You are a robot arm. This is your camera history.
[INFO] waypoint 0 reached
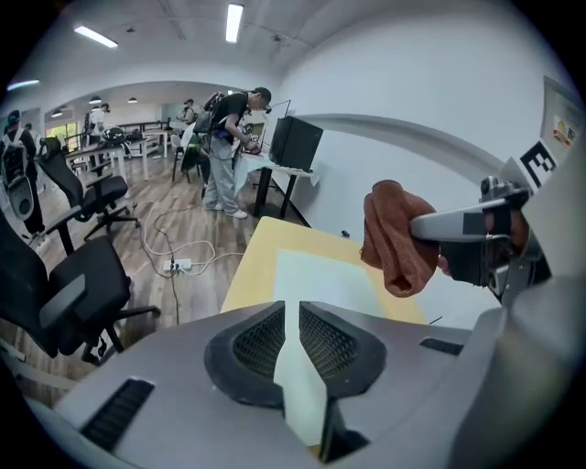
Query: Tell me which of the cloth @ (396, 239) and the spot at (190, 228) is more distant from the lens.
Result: the spot at (190, 228)
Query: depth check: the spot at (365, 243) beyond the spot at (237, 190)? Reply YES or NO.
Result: NO
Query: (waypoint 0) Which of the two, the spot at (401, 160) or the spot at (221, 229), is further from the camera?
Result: the spot at (221, 229)
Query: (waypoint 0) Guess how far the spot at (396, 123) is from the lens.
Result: 75.7 cm
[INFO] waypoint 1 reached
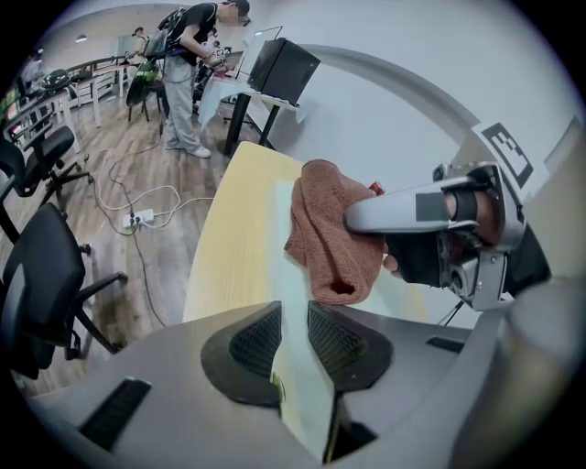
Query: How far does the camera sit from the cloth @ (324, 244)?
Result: 11.2 cm
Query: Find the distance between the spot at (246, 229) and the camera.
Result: 18.7 cm
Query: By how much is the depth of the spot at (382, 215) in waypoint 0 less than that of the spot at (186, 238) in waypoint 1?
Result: 64.3 cm
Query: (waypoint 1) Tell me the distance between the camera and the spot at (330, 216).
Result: 11.7 cm
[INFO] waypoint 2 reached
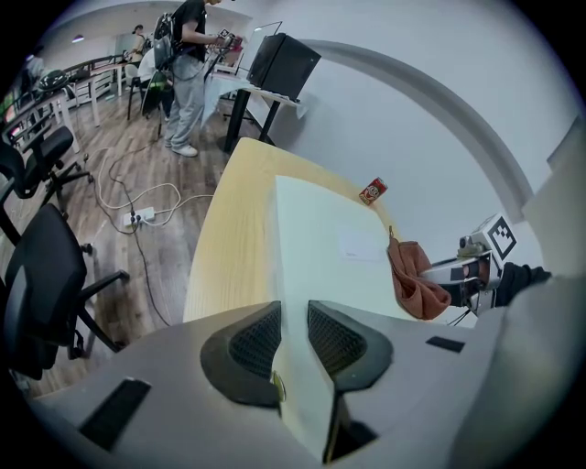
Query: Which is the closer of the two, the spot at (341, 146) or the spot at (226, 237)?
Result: the spot at (226, 237)
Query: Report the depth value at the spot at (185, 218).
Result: 82.5 cm
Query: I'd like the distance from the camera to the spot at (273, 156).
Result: 32.7 cm
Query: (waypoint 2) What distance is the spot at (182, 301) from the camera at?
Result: 60.1 cm
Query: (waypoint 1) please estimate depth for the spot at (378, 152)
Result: 85.6 cm
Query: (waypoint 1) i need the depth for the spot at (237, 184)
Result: 22.9 cm
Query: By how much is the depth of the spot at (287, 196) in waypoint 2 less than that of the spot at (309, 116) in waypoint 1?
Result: 105.4 cm
